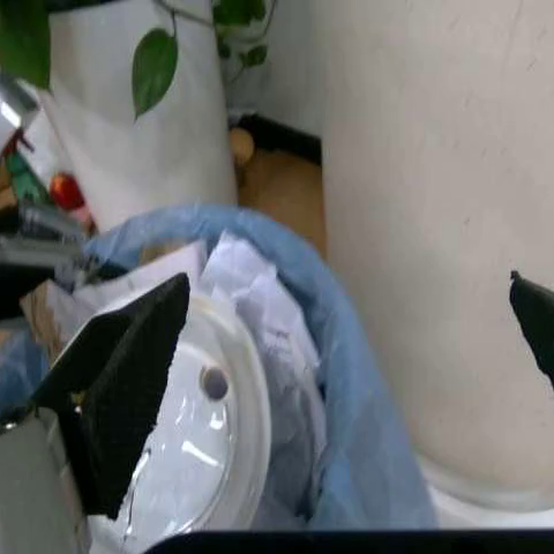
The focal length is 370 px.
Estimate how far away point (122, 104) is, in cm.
65.2
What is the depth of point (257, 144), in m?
1.149
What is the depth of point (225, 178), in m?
0.866
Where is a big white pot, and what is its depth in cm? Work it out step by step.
Position in the image: (165, 158)
Edges: (53, 127), (223, 93)
Apparent size = sqrt((223 - 53)**2 + (127 - 93)**2) = 173 px
True size ~ 32.7 cm
Distance from the camera = focal length * true size / apparent size = 370 * 32.7 / 173 = 69.9 cm
